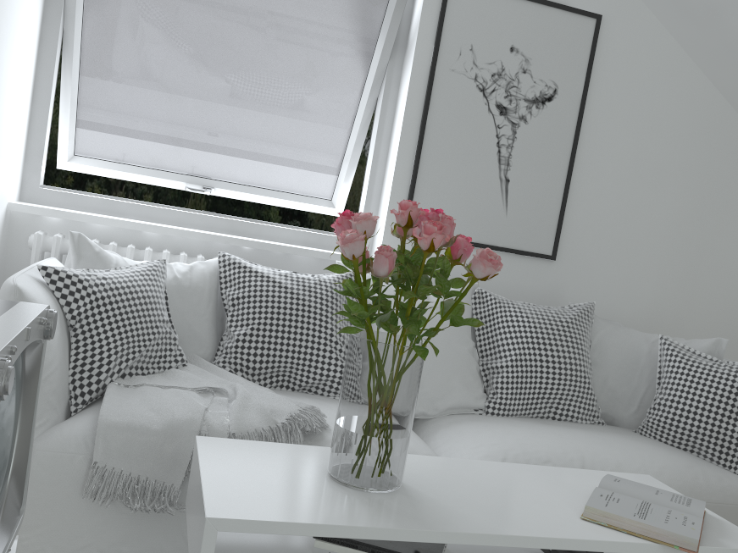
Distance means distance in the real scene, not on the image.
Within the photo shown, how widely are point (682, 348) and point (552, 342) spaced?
484 millimetres

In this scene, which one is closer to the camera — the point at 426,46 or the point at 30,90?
the point at 30,90

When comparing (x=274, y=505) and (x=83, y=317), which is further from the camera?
(x=83, y=317)

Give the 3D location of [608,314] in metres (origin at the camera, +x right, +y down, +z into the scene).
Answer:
(1.10, 0.17, 3.45)

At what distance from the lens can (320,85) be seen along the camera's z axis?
3.25 metres

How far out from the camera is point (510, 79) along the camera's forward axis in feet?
10.5

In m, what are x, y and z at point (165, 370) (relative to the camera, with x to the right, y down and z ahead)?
(-0.63, 0.29, 2.31)

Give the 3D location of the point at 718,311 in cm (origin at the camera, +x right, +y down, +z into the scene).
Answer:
(166, 17, 361)

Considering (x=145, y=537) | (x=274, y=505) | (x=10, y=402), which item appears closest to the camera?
(x=10, y=402)

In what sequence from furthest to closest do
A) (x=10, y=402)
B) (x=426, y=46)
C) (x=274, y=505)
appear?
(x=426, y=46), (x=274, y=505), (x=10, y=402)

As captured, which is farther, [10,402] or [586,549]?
[586,549]

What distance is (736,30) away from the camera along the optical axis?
3.07 metres

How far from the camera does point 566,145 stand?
3.30 metres

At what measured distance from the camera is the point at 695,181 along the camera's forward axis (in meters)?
3.50

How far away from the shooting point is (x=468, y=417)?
2.62m

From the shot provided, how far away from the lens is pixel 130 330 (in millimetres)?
2177

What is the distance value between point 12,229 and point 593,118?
2.43m

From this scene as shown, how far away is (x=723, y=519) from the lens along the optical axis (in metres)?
1.74

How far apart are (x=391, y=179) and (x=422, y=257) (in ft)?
5.40

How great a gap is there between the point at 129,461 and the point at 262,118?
1.84 meters

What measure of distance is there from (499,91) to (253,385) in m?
1.69

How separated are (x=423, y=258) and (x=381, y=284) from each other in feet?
0.37

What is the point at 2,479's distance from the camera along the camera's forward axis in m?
0.99
